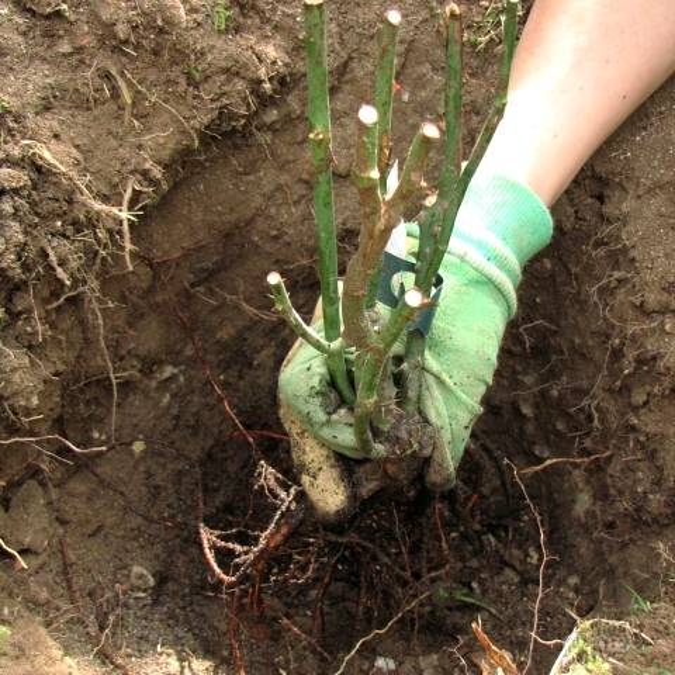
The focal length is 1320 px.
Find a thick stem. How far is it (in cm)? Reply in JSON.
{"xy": [442, 203], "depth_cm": 62.1}
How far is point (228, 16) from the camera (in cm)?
78.6
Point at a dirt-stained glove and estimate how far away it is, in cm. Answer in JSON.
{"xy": [447, 353], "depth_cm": 73.0}
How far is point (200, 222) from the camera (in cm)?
81.8
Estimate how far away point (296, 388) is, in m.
0.703
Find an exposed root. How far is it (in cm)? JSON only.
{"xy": [107, 364], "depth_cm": 78.7}
